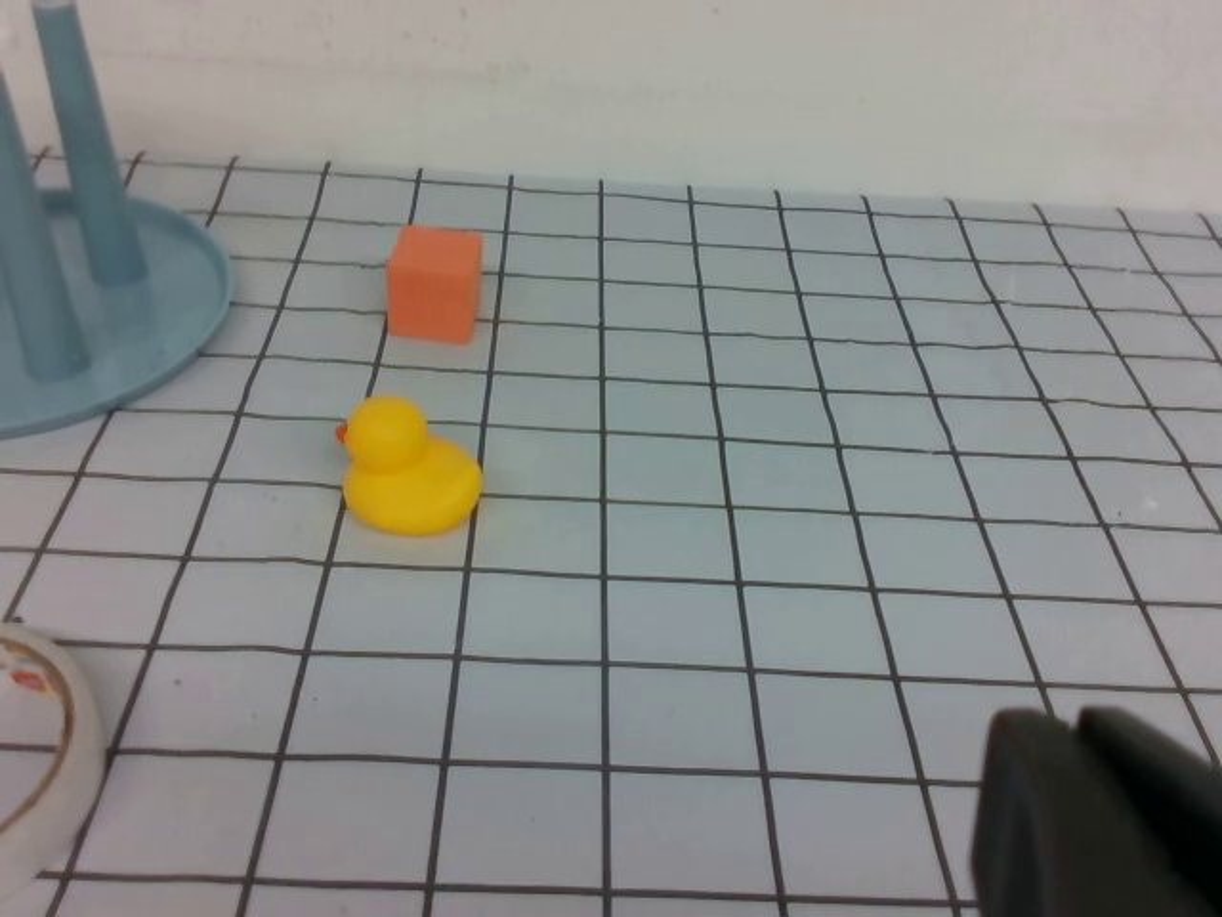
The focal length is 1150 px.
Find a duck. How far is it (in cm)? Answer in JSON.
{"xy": [405, 470], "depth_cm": 40.3}
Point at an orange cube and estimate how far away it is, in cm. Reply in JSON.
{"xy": [438, 281], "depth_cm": 48.5}
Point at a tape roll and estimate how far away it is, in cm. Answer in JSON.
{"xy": [44, 736], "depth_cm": 33.7}
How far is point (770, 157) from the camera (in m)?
0.620
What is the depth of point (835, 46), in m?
0.585
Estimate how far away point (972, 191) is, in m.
0.639
